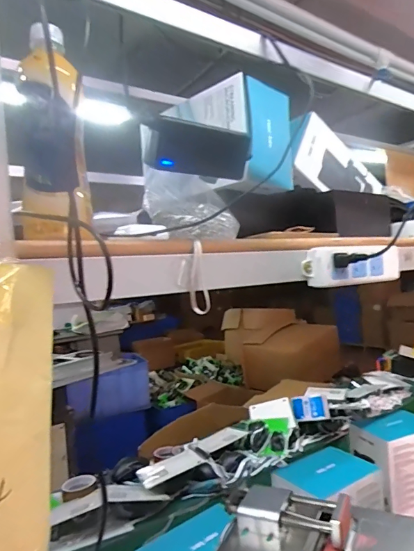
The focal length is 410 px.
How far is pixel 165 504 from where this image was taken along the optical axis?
103.4 cm

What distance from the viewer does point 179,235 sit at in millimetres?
502

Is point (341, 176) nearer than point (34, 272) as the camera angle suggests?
No

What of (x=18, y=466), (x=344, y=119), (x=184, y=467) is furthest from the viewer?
(x=344, y=119)

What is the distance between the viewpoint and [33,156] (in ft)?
1.25

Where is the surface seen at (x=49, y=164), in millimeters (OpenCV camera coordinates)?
(-151, -107, 398)

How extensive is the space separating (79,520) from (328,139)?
0.97 metres

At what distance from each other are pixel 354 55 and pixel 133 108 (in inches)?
29.64

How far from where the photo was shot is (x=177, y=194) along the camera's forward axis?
60.7 cm

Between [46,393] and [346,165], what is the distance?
24.90 inches

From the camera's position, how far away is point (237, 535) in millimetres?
435

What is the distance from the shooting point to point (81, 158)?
0.41 meters

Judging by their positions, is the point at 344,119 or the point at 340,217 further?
the point at 344,119

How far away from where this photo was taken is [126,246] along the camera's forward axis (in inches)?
15.74

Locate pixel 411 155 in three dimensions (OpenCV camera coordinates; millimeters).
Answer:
(954, -558, 1861)

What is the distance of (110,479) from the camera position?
3.837 feet

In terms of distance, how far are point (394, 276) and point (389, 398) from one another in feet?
4.11

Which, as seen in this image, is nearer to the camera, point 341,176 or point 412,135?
point 341,176

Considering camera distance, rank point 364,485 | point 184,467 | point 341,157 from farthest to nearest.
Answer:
point 184,467, point 341,157, point 364,485

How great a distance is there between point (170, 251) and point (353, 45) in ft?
3.23

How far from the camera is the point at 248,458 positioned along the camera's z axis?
121.7 cm

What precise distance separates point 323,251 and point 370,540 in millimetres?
325

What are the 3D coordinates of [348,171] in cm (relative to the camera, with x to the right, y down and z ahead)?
(26.0, -19.1, 73.8)
